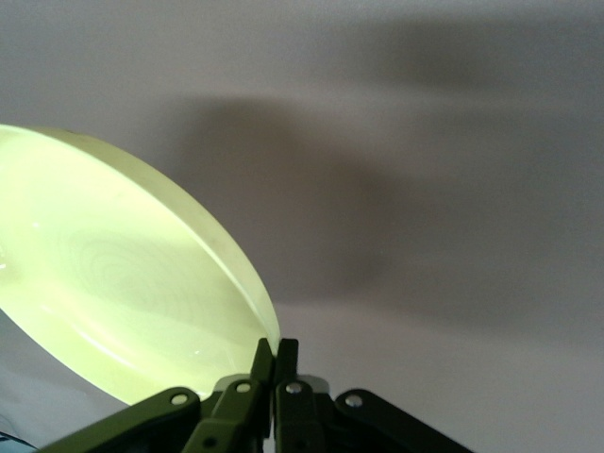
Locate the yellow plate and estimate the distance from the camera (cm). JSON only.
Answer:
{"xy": [124, 302], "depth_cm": 19.4}

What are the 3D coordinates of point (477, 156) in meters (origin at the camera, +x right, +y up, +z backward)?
(0.111, 0.046, -0.234)

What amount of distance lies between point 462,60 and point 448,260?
142 mm

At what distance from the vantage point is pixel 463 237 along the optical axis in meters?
0.266

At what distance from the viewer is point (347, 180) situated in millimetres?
268

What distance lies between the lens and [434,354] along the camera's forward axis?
33.3 centimetres

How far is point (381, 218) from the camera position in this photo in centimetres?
27.6

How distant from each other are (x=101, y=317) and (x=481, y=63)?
0.261m

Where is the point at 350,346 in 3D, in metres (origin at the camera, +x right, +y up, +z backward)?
(0.045, -0.117, -0.358)

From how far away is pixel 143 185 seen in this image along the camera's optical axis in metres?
0.119

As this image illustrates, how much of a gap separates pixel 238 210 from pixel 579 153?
24.2 cm

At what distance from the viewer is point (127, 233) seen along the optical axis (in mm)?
161

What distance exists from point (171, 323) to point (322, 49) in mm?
184

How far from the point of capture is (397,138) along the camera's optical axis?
0.794 feet

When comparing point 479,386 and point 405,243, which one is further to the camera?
point 479,386

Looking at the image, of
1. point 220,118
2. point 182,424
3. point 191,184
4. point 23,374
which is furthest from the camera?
point 23,374

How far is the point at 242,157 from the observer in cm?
28.2
